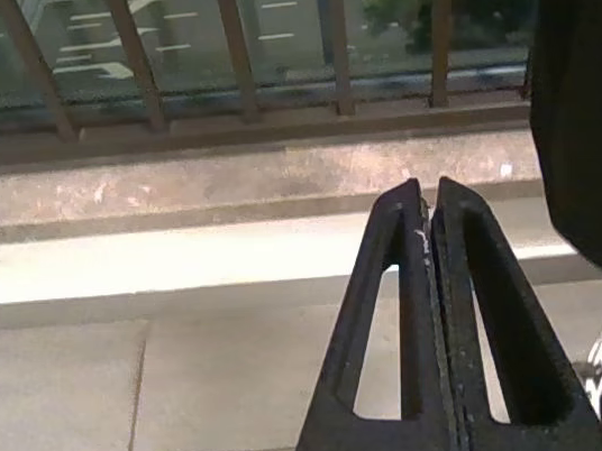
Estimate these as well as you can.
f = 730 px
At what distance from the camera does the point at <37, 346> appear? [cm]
125.1 centimeters
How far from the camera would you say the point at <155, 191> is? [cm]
105.2 centimeters
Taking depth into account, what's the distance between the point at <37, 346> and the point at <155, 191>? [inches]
15.4 inches
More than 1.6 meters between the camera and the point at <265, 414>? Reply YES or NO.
NO
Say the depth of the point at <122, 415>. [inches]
45.4 inches
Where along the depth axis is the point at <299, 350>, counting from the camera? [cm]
118.1 centimeters
